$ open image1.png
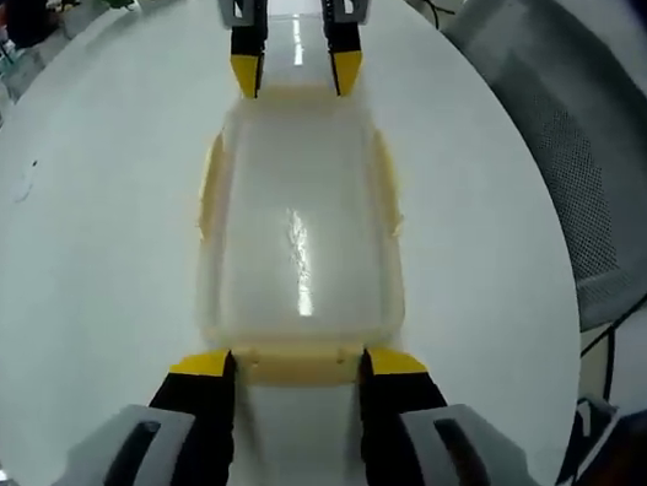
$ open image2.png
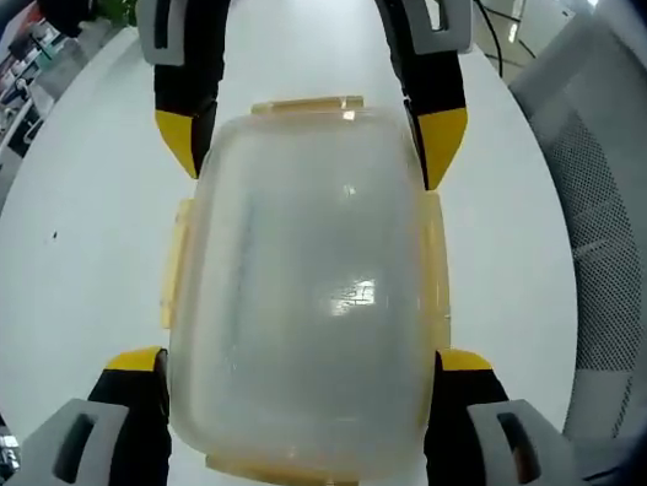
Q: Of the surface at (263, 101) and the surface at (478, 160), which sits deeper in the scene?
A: surface at (263, 101)
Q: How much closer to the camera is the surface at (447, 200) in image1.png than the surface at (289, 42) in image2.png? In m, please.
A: 0.114
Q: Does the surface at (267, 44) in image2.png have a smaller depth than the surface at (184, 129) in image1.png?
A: No.
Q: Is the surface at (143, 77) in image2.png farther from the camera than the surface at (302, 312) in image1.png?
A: Yes.
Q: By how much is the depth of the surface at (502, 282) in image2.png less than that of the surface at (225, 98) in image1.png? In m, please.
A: 0.039
